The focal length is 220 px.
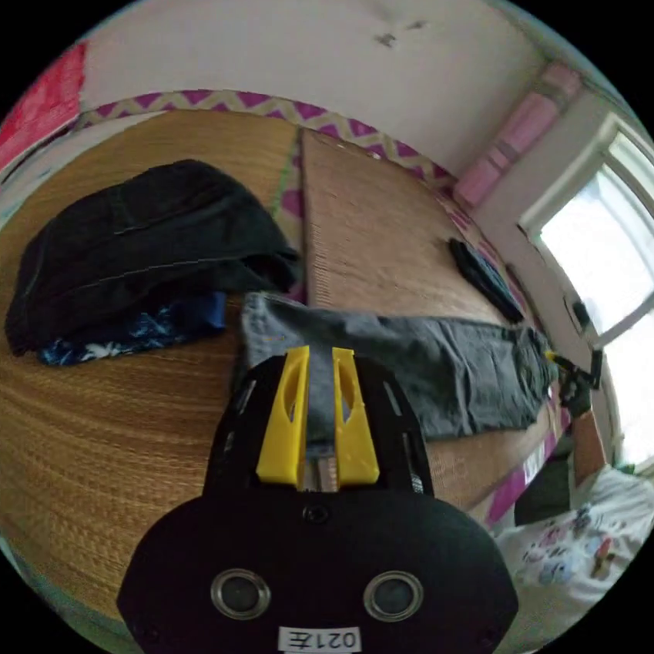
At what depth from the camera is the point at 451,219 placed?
1.230m

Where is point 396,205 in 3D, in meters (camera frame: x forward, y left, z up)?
(0.869, -0.307, 0.548)

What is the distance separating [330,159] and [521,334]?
3.803 feet

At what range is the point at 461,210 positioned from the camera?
168.9 centimetres

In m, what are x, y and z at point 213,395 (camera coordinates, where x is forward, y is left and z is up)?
(0.243, 0.143, -0.084)

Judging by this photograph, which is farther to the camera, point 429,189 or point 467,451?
point 429,189

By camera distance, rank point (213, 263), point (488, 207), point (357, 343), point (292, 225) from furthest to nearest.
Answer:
point (488, 207)
point (292, 225)
point (357, 343)
point (213, 263)

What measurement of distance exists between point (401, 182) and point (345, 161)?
0.434m

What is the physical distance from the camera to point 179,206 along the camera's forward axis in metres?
0.249

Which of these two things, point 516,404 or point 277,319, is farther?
point 516,404

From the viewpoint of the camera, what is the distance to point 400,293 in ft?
1.654

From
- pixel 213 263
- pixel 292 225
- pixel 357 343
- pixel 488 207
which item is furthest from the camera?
pixel 488 207

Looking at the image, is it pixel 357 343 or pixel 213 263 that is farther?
pixel 357 343

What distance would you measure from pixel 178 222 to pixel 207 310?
132 mm

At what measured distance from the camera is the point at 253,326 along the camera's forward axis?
278 mm

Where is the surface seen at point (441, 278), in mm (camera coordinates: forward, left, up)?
(647, -369, 163)

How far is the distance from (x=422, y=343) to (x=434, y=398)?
11.7cm

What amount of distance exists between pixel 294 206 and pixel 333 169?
0.477 metres

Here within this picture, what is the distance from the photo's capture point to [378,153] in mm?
1545

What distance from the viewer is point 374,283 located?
1.586 feet

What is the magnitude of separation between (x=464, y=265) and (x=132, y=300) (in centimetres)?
98.0

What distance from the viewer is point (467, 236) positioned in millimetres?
1220

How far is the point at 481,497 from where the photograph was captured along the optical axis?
31.7cm
